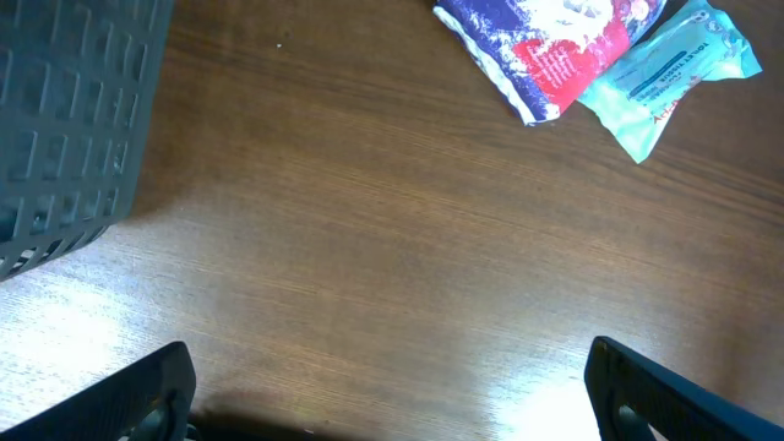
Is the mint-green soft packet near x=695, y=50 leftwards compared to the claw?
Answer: no
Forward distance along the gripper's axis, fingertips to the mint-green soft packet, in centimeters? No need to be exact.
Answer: 26
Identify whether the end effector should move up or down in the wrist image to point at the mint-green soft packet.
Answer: up
